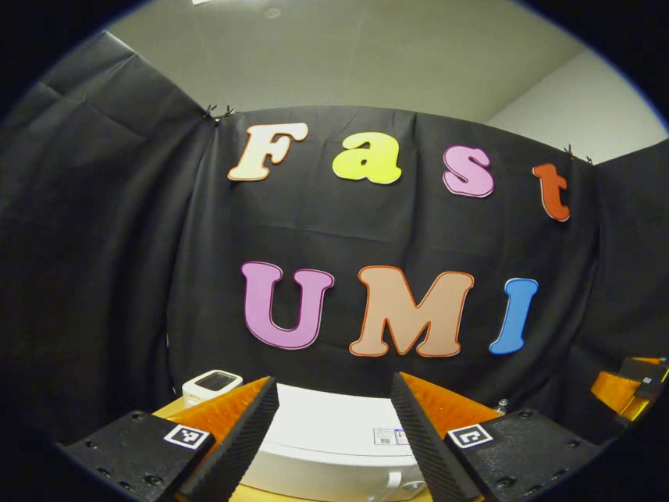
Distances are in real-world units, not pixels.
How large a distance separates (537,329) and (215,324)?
3.569 feet

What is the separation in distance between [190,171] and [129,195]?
0.996 feet

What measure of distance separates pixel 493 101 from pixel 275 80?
149.2cm

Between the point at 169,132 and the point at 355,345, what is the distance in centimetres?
105.7

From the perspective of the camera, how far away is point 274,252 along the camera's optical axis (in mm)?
744

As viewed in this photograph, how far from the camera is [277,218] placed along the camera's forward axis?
2.510 ft

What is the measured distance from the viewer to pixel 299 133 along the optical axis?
33.08 inches

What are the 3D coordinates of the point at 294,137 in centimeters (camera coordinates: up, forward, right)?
(48.7, 83.9, -14.6)

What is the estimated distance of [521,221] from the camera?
0.660 m

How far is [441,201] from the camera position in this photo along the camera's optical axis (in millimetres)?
712

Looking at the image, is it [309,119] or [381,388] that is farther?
[309,119]

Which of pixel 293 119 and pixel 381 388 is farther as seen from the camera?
pixel 293 119

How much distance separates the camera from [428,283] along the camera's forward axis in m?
0.667

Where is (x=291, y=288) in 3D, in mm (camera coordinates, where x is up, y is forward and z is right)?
(-124, 715, -126)

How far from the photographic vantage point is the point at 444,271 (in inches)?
26.28

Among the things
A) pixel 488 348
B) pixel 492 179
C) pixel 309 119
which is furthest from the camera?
pixel 309 119

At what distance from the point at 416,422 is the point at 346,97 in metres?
1.590

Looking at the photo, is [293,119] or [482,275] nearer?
[482,275]

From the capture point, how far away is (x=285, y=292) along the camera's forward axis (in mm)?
716

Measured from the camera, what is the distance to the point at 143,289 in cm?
64.0

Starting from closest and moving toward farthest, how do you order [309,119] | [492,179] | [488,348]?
[488,348] → [492,179] → [309,119]

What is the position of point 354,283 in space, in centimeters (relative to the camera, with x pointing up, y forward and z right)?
(-10.1, 69.1, 5.5)

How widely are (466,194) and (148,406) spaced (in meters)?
1.414
